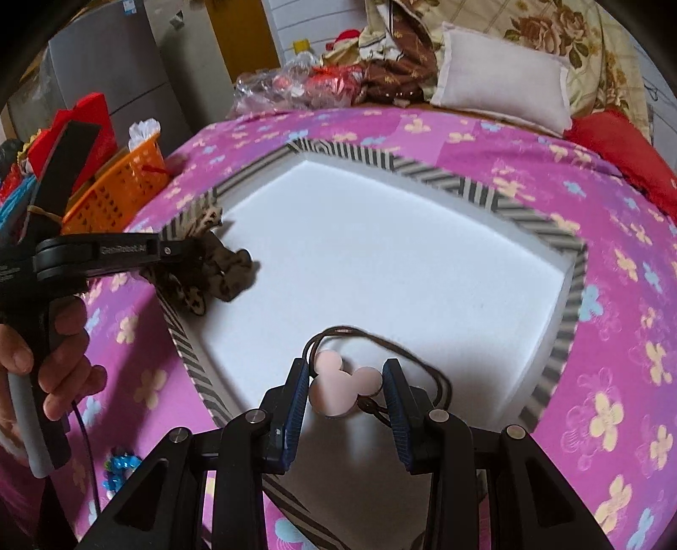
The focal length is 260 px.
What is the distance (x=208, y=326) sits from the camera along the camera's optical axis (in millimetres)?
181

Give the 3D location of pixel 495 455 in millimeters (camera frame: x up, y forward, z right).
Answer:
(-48, 60, 48)

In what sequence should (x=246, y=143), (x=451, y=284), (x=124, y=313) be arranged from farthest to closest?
(x=246, y=143) → (x=124, y=313) → (x=451, y=284)

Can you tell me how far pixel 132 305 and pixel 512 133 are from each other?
0.60 meters

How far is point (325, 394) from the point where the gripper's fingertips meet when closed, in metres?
0.02

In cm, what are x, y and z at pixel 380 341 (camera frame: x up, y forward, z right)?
(-2.4, 14.9, 2.3)

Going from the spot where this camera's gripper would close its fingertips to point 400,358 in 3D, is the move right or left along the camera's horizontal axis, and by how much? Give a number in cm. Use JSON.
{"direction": "right", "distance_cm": 3.2}

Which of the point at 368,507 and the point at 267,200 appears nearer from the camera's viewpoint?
the point at 368,507

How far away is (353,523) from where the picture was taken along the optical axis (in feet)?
0.31

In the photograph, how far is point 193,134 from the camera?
3.391 feet

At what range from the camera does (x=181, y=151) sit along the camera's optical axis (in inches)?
19.65

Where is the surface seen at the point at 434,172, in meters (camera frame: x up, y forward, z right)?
(0.107, 0.189, 0.078)

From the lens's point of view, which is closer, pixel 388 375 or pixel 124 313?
pixel 388 375

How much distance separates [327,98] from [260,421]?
30.47 inches

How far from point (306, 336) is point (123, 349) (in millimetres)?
198

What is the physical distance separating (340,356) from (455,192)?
16.0 cm

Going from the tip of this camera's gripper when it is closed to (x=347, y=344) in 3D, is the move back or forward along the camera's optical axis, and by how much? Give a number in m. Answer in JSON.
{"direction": "forward", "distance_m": 0.024}

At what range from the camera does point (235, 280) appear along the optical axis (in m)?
0.18

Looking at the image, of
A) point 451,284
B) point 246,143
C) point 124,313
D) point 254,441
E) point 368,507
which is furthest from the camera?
point 246,143

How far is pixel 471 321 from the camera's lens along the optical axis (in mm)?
146

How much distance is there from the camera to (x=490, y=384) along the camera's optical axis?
12.2 centimetres

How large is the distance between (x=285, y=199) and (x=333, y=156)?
75 millimetres

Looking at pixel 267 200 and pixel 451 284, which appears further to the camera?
pixel 267 200

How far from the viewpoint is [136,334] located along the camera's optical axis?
197 mm

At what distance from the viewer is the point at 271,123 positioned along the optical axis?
521 mm

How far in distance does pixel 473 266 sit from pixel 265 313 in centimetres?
15.1

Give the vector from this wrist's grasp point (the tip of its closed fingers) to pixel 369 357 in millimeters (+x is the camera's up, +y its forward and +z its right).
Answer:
(4, 17, 15)
